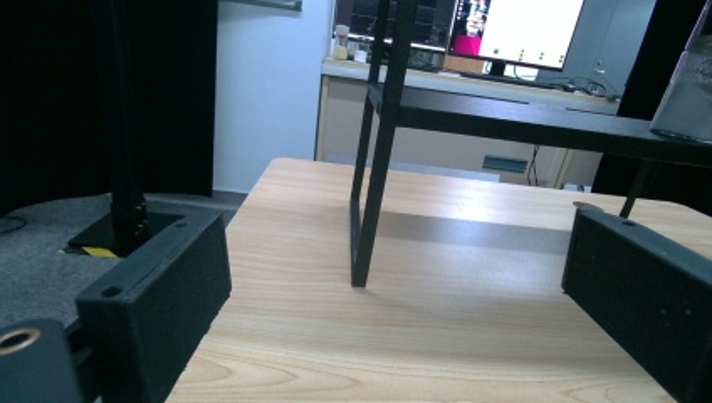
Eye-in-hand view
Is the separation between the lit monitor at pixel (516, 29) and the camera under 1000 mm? no
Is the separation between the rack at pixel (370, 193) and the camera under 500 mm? yes
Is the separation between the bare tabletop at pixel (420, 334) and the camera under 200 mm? no
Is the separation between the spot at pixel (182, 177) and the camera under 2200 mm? yes
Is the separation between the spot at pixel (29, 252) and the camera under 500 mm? no
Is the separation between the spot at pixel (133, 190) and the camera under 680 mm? no
